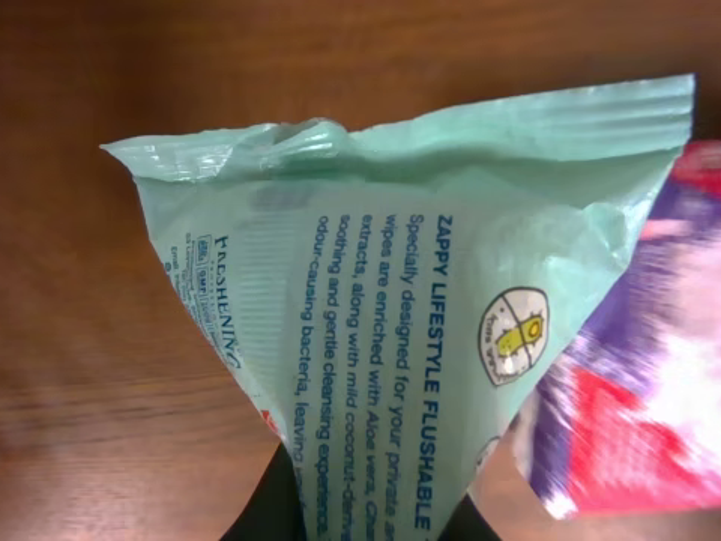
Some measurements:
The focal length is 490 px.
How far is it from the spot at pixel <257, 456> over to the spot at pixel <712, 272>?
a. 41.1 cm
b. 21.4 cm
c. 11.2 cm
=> b
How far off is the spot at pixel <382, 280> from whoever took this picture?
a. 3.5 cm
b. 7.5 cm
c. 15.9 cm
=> b
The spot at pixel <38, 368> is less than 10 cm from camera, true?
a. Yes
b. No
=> b
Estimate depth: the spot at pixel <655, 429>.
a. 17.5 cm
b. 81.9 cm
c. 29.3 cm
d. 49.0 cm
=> a
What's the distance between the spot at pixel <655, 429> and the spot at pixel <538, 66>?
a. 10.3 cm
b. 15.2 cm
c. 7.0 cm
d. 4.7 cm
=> b
